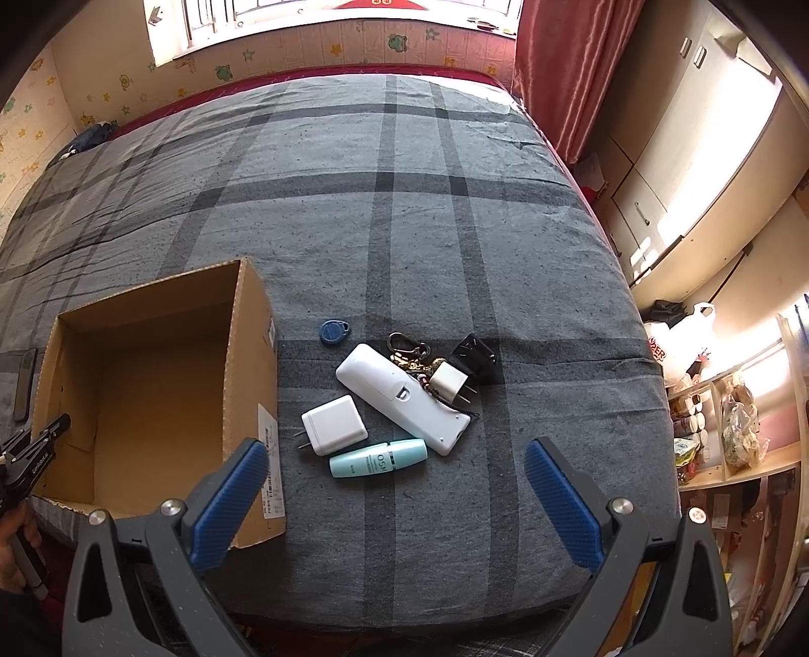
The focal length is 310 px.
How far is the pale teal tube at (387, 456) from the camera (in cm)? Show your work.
Real size: about 8.7 cm
Edge pixels: (330, 467), (426, 449)
Size in pixels = sqrt((426 - 330)^2 + (467 - 449)^2) = 98 px
Distance = focal length * real size / size in pixels = 310 * 8.7 / 98 = 27.5 cm
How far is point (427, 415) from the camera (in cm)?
28.5
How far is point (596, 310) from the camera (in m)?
0.347
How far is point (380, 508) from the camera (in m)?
0.257
